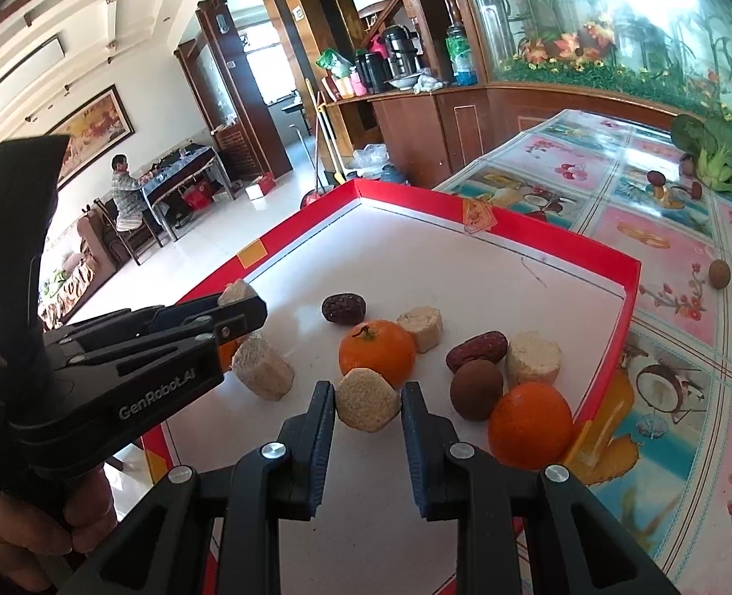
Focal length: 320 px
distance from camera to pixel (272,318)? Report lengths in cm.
Pixel (272,318) sits about 21.7 cm away.
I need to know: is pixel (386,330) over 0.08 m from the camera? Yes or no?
yes
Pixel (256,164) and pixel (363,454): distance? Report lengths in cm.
Approximately 382.4 cm.
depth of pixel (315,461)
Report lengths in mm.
76 mm from the camera.
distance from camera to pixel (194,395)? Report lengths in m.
That's 0.088 m.
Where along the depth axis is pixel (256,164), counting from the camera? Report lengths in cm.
It's roughly 334.3 cm from the lens.
